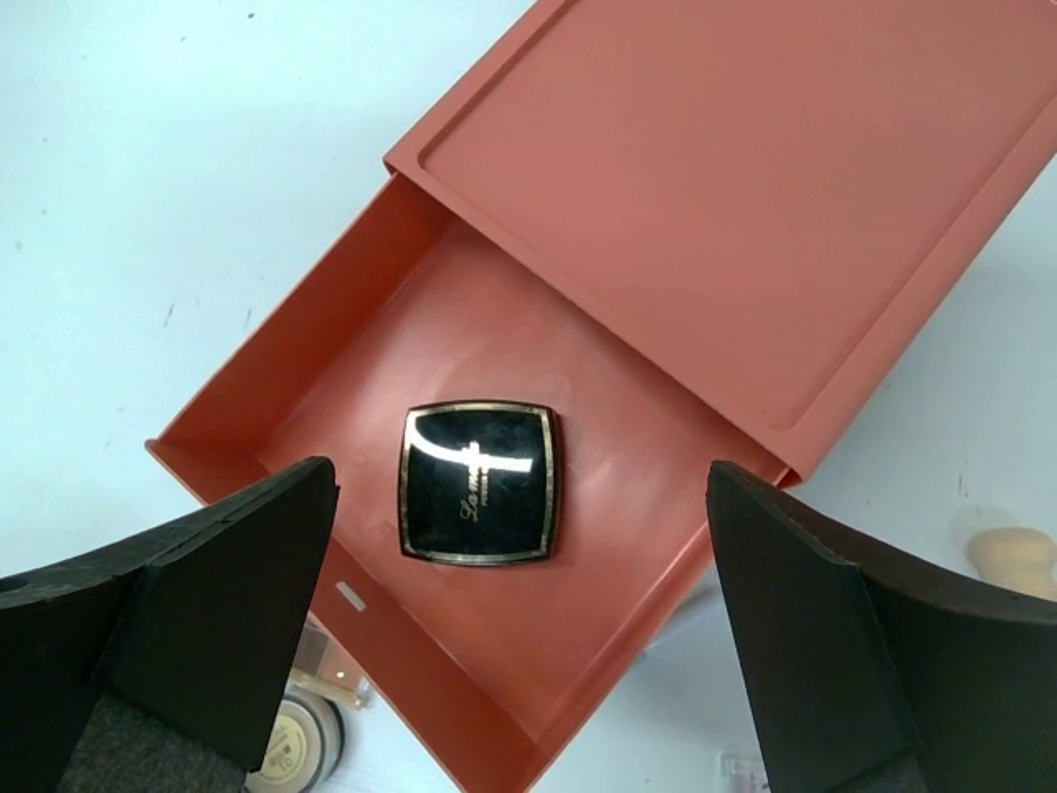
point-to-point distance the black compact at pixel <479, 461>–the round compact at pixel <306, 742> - 242 mm.
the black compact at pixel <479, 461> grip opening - 65 mm.
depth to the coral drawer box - 220 mm.
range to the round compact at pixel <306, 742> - 379 mm.
